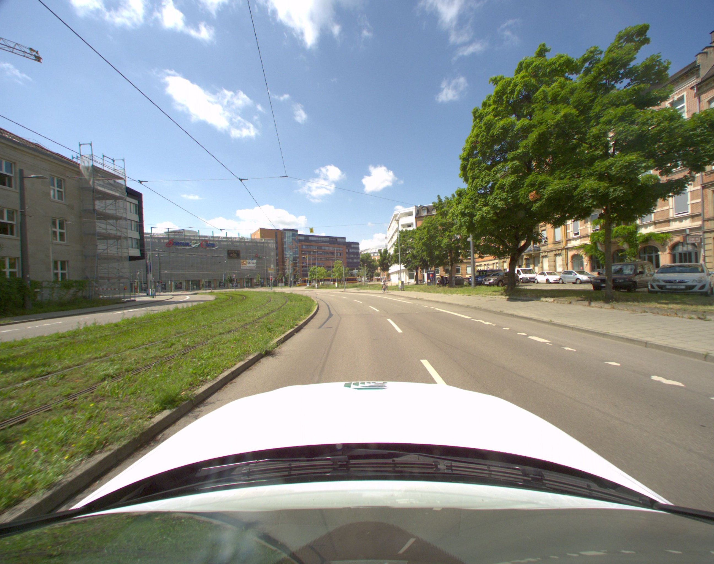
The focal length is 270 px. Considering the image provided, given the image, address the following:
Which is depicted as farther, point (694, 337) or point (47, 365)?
point (694, 337)

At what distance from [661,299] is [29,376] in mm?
17709

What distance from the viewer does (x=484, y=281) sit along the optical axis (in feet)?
90.2

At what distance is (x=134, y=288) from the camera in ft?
92.7

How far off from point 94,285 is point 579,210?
36.1 m

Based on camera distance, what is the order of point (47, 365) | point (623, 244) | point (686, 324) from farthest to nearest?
point (623, 244) > point (686, 324) > point (47, 365)

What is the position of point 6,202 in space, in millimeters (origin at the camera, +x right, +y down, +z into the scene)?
(-25838, -5610, 19414)

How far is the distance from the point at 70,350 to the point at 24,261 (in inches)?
932

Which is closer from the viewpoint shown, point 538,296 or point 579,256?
point 538,296

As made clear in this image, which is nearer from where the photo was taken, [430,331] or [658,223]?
[430,331]

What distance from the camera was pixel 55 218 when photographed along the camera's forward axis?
2242 cm

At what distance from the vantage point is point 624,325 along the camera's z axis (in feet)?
24.5

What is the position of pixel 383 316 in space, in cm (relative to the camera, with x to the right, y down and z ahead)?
(98, 162, 1207)

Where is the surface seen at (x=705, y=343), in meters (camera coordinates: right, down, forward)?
(6.94, 1.26, 5.41)

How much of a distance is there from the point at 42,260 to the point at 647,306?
1469 inches

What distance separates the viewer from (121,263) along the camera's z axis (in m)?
26.6

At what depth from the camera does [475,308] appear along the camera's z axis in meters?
13.9

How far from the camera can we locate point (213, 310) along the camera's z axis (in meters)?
16.3

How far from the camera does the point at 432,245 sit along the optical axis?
29.3m

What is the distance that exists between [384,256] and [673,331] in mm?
34128

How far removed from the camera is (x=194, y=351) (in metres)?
5.79

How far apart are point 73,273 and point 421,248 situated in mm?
34138

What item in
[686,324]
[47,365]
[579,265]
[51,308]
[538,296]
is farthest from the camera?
[579,265]
